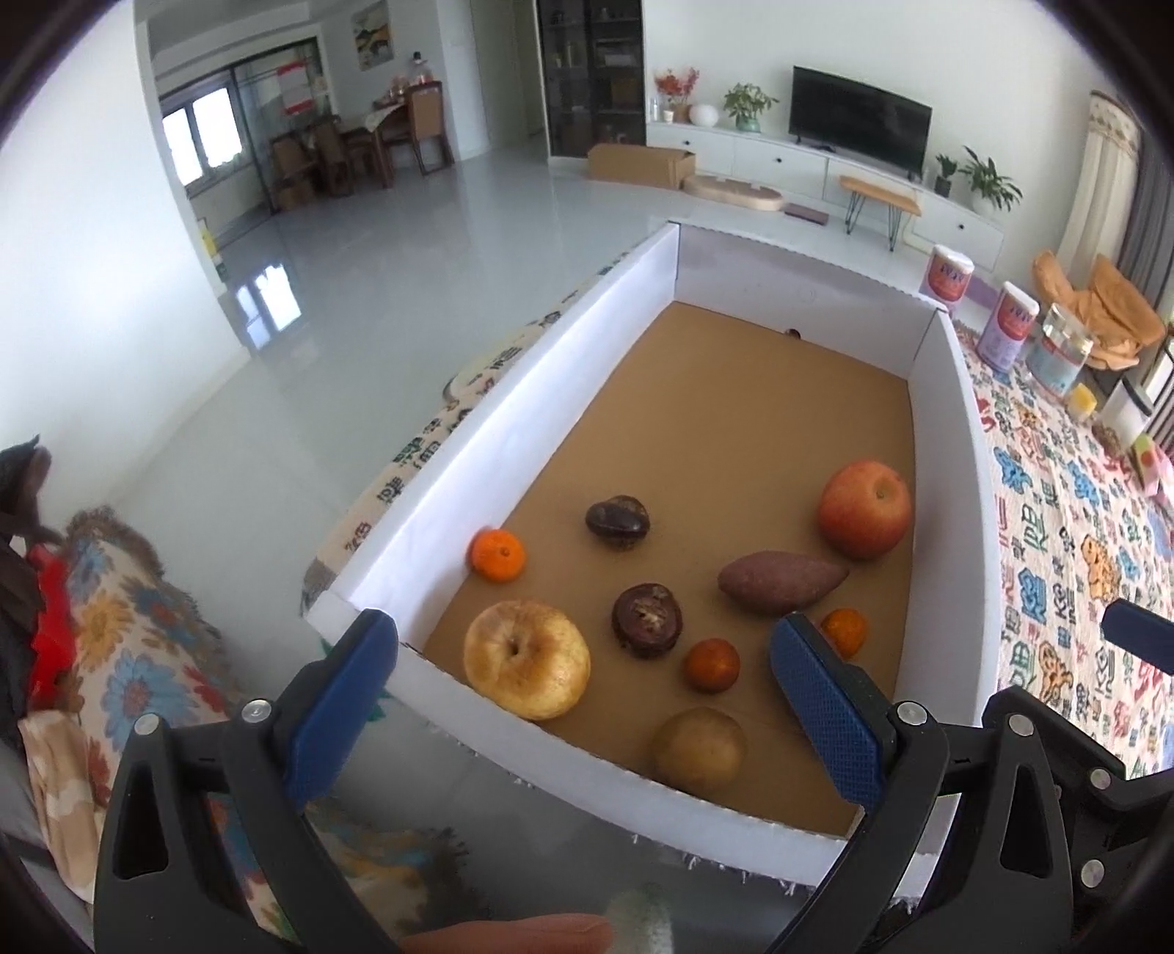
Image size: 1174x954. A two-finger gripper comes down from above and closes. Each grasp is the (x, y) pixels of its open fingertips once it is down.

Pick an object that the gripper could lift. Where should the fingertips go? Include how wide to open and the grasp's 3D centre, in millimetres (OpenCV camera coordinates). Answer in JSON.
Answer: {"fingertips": [[823, 551], [845, 459]], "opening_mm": 90, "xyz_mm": [181, 11, 286]}

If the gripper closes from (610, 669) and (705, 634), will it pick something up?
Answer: No

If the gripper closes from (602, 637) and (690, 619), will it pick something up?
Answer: Yes

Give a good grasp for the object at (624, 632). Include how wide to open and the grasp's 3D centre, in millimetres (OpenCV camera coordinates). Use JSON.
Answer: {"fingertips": [[597, 647], [693, 601]], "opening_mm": 67, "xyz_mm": [40, 84, 265]}

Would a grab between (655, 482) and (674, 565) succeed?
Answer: No

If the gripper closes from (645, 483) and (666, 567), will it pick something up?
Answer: No

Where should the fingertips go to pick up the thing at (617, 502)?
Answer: [[575, 528], [659, 522]]

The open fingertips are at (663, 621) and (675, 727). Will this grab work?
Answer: No

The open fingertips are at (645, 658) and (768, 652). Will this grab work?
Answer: No

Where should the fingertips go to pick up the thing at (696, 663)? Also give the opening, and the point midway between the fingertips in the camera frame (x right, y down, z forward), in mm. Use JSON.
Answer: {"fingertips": [[703, 718], [712, 623]], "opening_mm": 60, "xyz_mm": [75, 108, 245]}

